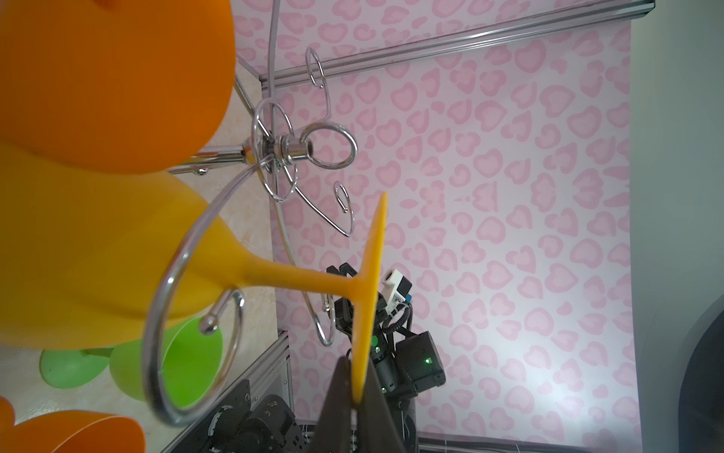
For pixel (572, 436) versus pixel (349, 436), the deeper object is pixel (572, 436).
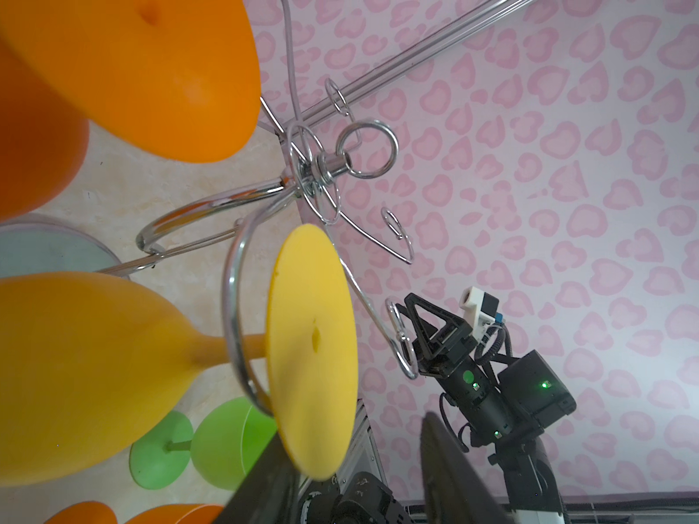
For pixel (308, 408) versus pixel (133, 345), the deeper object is pixel (133, 345).
